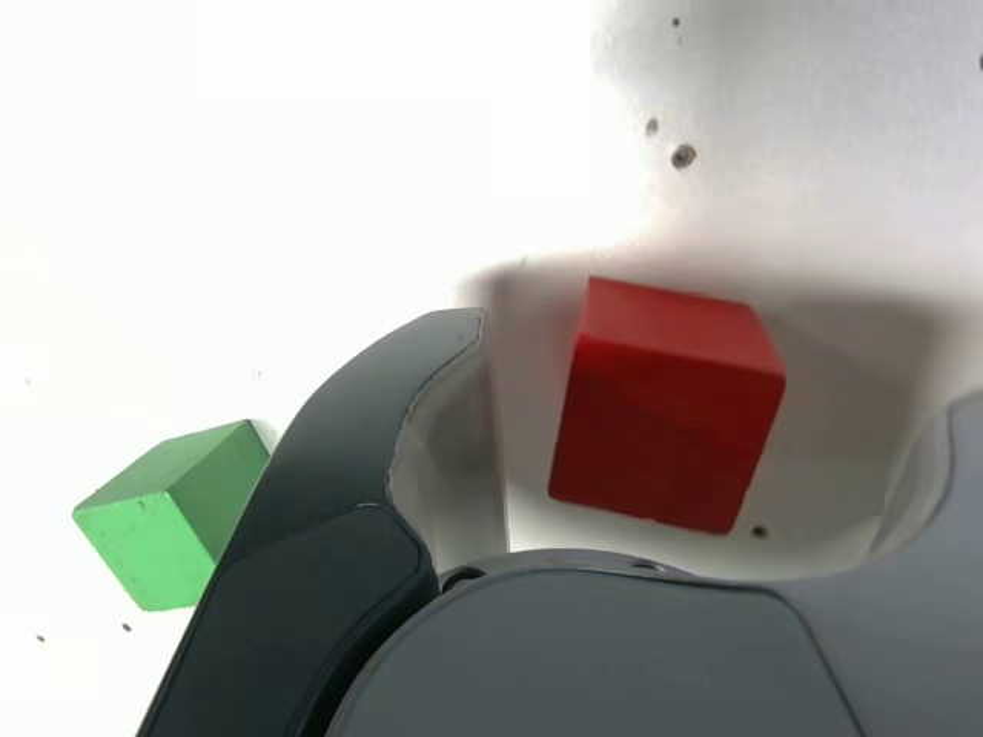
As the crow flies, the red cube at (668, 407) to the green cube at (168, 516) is 0.137 m.
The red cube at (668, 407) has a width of 0.039 m.
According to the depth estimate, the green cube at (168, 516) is 0.165 m from the camera.
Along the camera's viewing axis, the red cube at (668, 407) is 0.115 m out.
